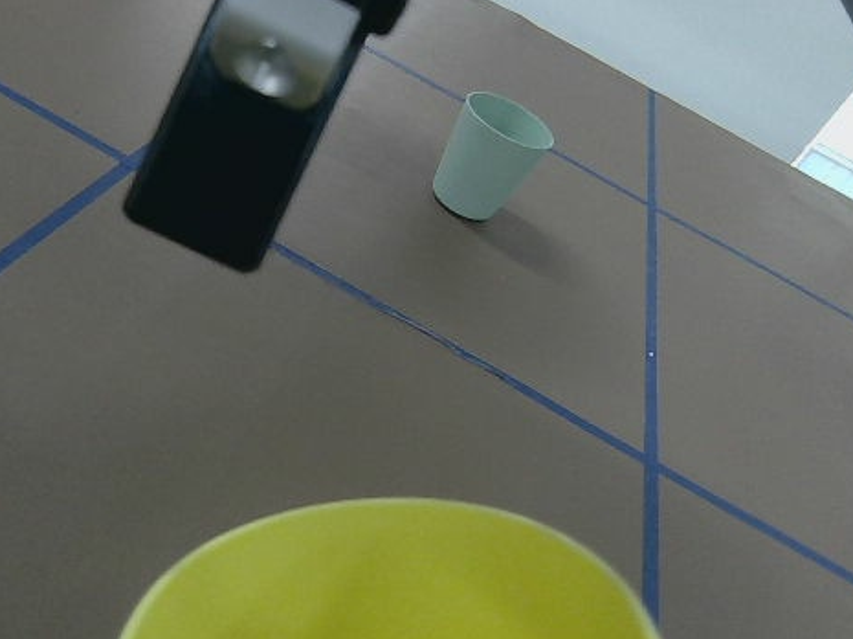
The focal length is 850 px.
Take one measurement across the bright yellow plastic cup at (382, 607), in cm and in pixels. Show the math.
Actual span ≈ 9.2 cm
Endpoints: (138, 607), (641, 607)
Apparent span = 641 − 138 = 503 px
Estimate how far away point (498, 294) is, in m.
0.64
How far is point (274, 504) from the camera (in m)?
0.42
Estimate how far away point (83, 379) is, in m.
0.43
